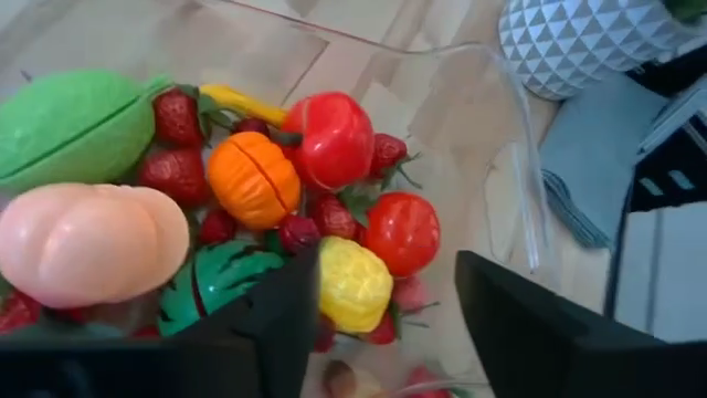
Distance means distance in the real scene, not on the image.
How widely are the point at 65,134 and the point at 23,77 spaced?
7.2 centimetres

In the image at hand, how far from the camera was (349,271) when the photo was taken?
0.622 ft

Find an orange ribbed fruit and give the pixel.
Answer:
(252, 179)

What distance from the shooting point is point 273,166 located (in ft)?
0.583

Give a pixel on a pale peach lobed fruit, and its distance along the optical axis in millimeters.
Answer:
(92, 242), 131 millimeters

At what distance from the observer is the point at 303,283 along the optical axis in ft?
0.273

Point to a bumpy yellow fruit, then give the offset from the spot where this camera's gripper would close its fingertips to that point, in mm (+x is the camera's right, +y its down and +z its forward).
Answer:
(354, 283), offset (-11, 24, 80)

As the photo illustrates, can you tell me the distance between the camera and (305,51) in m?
0.264

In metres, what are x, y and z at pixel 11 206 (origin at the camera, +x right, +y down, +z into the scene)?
(-0.126, 0.001, 0.130)

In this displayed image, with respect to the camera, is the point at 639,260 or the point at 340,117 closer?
the point at 340,117

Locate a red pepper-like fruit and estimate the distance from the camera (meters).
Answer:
(333, 137), 0.193 meters

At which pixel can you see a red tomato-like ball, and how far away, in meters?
(400,233), 0.214 meters

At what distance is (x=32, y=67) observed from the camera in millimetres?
185

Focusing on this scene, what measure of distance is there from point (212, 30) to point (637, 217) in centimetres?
257.7

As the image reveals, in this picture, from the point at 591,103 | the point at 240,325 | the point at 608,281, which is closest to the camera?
the point at 240,325

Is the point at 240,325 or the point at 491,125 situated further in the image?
the point at 491,125

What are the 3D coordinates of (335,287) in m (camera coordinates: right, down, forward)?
(-0.011, 0.044, 0.185)

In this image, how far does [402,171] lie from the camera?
278 millimetres

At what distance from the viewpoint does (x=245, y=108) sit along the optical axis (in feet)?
0.670

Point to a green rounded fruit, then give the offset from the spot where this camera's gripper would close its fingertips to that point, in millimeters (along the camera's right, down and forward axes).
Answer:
(72, 123), offset (-130, -53, 40)

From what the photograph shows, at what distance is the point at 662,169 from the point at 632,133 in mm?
194

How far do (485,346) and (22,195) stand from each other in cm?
16.9

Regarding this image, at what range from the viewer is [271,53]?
0.821ft
